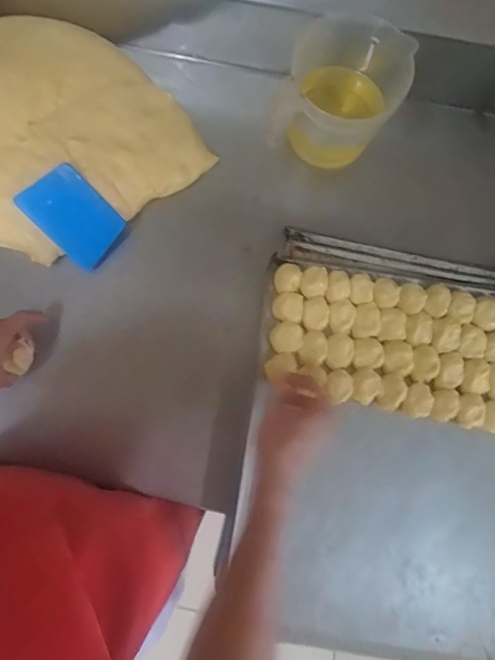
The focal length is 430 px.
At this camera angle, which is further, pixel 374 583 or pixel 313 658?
pixel 313 658

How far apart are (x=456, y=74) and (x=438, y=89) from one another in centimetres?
2.6

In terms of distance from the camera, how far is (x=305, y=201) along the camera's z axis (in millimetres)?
651

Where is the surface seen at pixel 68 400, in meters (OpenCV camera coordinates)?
(-0.244, 0.095, 0.588)

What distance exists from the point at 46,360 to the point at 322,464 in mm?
390

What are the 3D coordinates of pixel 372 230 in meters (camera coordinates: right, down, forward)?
(0.185, -0.150, 0.643)

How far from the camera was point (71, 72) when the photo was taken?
1.925ft

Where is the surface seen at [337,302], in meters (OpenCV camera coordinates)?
(0.117, -0.038, 0.570)

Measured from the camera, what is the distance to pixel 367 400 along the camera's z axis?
55.7cm

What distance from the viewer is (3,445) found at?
574mm

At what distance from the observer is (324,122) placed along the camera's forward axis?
0.540 meters

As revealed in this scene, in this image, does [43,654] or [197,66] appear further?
[197,66]

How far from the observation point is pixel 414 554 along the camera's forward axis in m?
0.558

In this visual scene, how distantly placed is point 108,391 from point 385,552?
41.1 centimetres

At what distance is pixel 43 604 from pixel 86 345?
34.3 cm

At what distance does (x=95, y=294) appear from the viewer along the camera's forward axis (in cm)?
59.9

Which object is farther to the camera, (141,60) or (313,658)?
(313,658)

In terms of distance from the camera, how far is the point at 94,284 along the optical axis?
23.64 inches

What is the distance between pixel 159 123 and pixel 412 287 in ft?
1.386

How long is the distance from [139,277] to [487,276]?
0.482m

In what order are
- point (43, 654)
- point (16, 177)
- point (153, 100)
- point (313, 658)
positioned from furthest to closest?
1. point (313, 658)
2. point (153, 100)
3. point (16, 177)
4. point (43, 654)

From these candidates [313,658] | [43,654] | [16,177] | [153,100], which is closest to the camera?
[43,654]

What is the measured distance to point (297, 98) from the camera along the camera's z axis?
1.648ft
